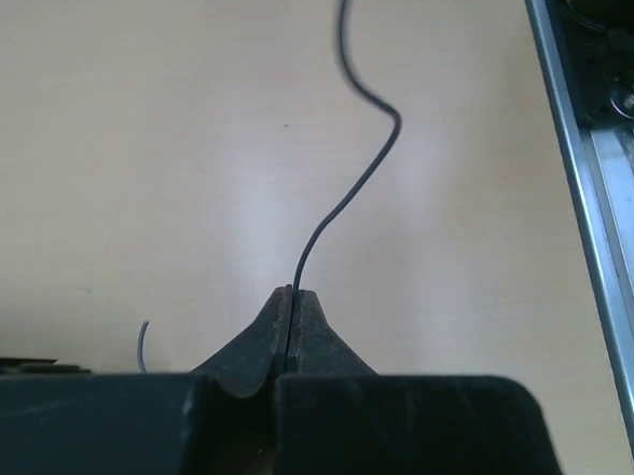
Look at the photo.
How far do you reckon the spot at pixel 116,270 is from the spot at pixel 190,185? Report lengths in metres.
About 0.077 m apart.

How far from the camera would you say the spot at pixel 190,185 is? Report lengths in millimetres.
Its depth is about 299 mm.

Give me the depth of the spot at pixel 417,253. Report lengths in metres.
The spot at pixel 417,253 sits about 0.281 m away.

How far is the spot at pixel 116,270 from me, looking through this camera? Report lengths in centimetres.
Maybe 28.3 cm.

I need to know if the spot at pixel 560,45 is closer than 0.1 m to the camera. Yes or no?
No.

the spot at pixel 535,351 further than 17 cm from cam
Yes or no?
Yes.

